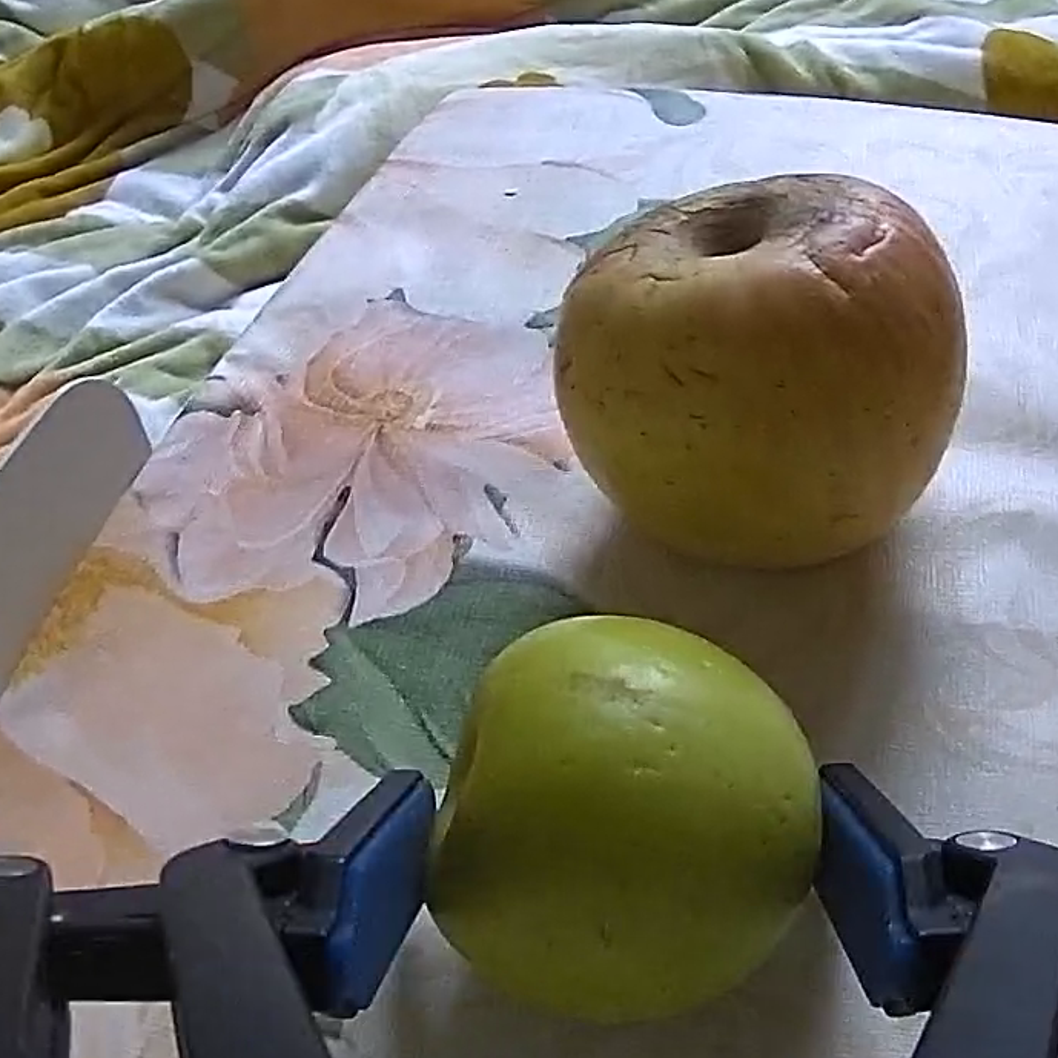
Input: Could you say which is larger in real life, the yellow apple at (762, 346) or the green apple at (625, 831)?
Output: The yellow apple.
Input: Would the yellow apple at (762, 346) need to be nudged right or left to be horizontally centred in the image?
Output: Left.
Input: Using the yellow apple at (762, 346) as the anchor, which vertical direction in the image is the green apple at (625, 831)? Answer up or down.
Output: Down.
